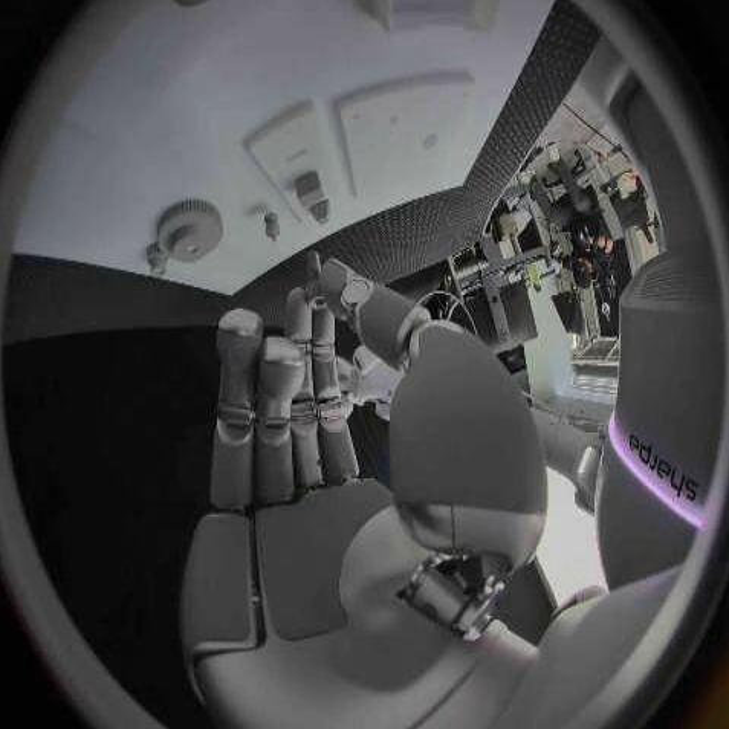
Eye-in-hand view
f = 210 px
Between pixel <199, 268> and pixel <233, 298>, which is further from where the shot was taken? pixel <233, 298>
please estimate depth for pixel <335, 167> around 155 millimetres
What's the z-distance of pixel <488, 168> from the camera? around 216 millimetres
Please tell me the depth of pixel <214, 298> as seen from the camera. around 275 millimetres
dist pixel <488, 168> to pixel <407, 145>? around 166 millimetres
In this picture, how far from the camera is pixel <301, 168>? around 142 millimetres
At what distance from the camera does pixel <407, 145> appear? around 150 millimetres
